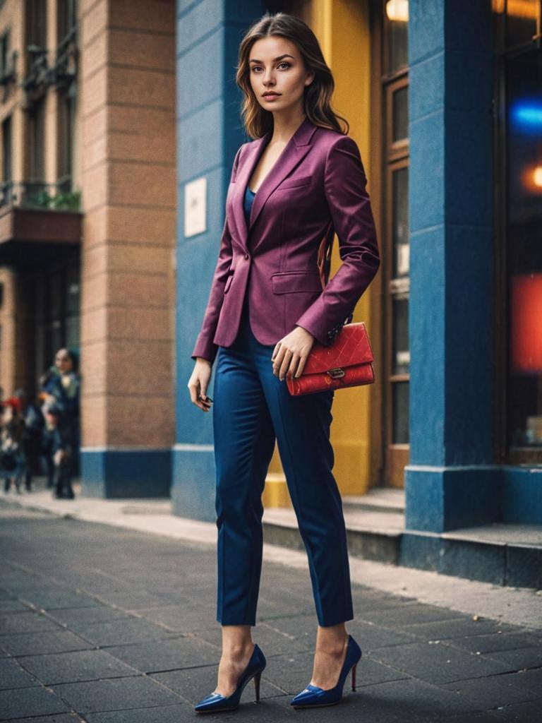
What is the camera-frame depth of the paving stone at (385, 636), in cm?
458.2
